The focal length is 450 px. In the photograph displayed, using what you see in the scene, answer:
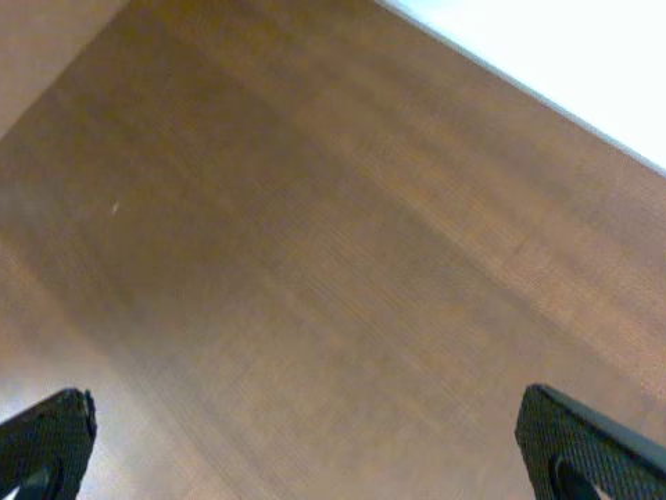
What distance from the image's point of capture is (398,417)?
0.353 meters

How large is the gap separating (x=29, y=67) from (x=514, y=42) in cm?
48.0

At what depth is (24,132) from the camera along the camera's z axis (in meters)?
0.475

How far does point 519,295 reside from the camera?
36.2 centimetres

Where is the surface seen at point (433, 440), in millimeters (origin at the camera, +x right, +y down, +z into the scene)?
(76, 145, 345)

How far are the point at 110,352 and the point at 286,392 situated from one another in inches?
6.65

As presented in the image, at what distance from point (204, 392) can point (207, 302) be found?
0.254 feet

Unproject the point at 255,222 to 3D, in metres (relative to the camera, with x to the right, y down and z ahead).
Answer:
(-0.071, -0.025, 0.409)

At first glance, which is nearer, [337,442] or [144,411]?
[337,442]

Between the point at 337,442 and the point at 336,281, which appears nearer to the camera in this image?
the point at 337,442

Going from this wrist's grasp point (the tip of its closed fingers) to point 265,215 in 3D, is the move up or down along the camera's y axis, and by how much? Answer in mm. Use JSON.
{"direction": "up", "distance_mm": 65}

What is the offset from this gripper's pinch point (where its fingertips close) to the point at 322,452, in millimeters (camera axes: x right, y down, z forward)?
(-3, 125, 259)

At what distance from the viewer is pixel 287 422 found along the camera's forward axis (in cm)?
36.3

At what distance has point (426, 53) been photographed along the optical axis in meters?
0.425

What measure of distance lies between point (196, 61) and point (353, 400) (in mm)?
368

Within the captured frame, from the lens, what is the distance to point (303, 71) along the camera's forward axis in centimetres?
44.0

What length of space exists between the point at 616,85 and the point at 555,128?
0.057 meters

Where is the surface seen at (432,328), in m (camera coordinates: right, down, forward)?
(0.079, 0.063, 0.365)

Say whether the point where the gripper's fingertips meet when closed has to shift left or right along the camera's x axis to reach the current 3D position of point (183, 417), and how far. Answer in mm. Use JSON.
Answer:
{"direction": "left", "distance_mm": 121}

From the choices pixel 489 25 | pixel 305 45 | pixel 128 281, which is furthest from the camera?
pixel 305 45

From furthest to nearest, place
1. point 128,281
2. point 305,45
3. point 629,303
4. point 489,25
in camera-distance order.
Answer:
point 305,45 > point 128,281 > point 489,25 > point 629,303

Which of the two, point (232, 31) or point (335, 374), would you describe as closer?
point (335, 374)

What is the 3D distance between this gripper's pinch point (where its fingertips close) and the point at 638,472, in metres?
0.057

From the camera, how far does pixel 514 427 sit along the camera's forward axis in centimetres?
34.0

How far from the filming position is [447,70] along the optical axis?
417 mm

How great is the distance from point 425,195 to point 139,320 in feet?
0.916

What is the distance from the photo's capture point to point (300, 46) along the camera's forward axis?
44.7 centimetres
